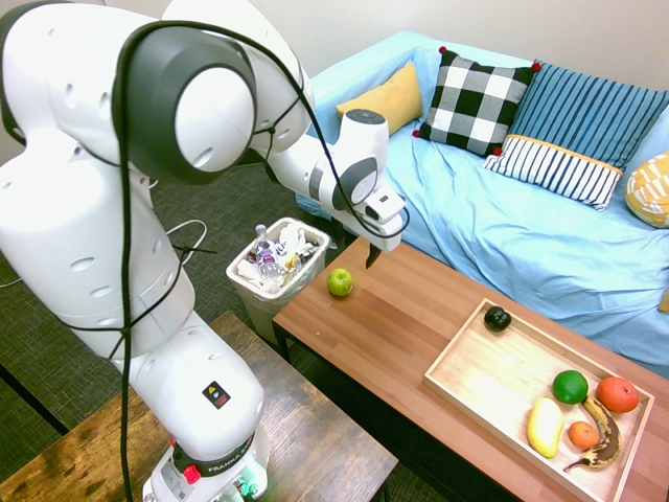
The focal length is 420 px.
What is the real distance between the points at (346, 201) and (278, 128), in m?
0.242
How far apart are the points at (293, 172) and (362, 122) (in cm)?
13.8
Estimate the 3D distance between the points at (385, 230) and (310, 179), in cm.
18.8
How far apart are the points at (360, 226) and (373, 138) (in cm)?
21.0
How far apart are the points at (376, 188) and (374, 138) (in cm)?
11.0
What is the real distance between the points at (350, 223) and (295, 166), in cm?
22.0
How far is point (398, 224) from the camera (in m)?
0.797
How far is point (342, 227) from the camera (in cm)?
91.9
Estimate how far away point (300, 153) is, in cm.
68.4
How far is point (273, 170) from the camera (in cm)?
71.0
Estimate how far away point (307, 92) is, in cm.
45.9
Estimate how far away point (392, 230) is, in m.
0.790
